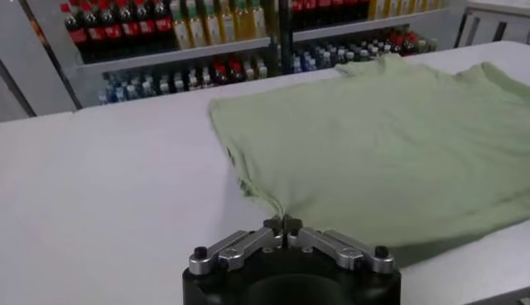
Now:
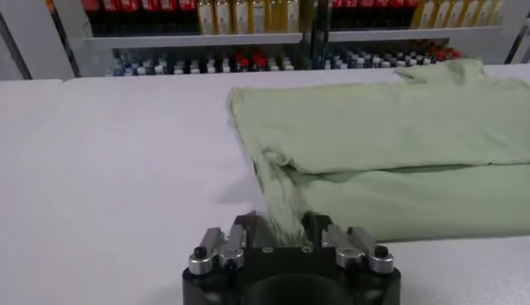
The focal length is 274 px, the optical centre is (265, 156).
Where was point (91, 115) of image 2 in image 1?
[101, 138]
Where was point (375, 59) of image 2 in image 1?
[340, 51]
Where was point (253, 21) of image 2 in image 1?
[225, 32]
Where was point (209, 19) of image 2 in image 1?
[185, 35]
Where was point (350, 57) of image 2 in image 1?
[318, 52]
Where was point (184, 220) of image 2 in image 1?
[175, 199]
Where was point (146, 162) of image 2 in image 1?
[147, 166]
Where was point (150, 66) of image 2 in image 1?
[138, 83]
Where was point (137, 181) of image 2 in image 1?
[143, 179]
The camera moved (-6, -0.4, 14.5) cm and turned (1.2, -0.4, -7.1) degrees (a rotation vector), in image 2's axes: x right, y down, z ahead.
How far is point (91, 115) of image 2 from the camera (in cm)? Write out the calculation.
Same point in image 1: (101, 138)
Lens distortion: small
Corrected for the turn = (101, 138) rotated by (-1.2, 0.4, 7.1) degrees = (107, 124)
Parallax in x = 107 - 91 = 16 px
Pixels from centre = 107 - 265 = -158 px
Depth = (focal length · move right - pixels from centre · move ahead) / parallax = (274 · (-6) - (-158) · 14.5) / 16 = (-1644 - (-2291)) / 16 = 647 / 16 = 40.4 cm
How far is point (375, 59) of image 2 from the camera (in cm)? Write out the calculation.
Same point in image 1: (340, 51)
Lens distortion: small
Corrected for the turn = (340, 51) rotated by (-1.2, 0.4, 7.1) degrees = (353, 67)
Parallax in x = 353 - 375 = -22 px
Pixels from centre = 353 - 265 = 88 px
Depth = (focal length · move right - pixels from centre · move ahead) / parallax = (274 · (-6) - 88 · 14.5) / (-22) = (-1644 - 1276) / (-22) = -2920 / (-22) = 132.7 cm
